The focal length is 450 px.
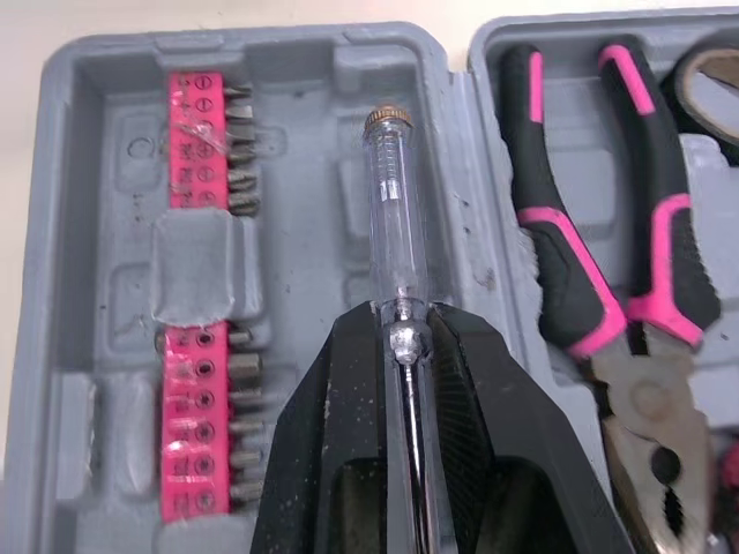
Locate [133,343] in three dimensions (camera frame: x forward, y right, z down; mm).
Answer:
(126, -66, 17)

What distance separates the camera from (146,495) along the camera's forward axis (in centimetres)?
11.2

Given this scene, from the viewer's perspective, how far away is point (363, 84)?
14.3 cm

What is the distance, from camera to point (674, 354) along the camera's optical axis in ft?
0.39

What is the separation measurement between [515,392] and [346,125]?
107mm

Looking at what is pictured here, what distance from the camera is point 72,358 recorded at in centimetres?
11.9

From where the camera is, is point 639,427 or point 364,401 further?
point 639,427

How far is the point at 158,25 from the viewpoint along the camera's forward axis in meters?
0.17

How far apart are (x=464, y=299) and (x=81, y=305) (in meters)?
0.10

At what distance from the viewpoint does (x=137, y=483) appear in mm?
111

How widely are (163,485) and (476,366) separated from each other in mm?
84

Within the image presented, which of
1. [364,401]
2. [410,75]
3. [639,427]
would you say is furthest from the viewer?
[410,75]

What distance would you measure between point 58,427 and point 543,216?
140mm

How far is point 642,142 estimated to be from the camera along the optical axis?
0.439 feet

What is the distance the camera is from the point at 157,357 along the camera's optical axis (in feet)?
0.41

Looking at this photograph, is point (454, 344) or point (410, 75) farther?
point (410, 75)

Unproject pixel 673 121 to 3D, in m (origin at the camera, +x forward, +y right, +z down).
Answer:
(0.135, 0.092, -0.049)
